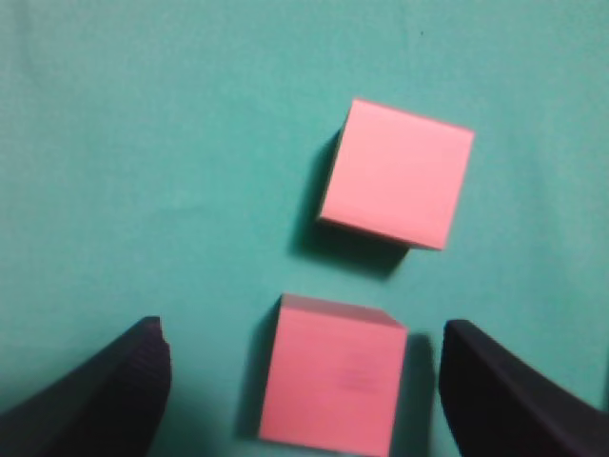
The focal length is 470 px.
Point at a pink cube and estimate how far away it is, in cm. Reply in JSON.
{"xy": [330, 399], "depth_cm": 10.6}
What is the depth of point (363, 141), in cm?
11.1
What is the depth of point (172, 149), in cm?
14.0
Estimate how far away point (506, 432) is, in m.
0.09
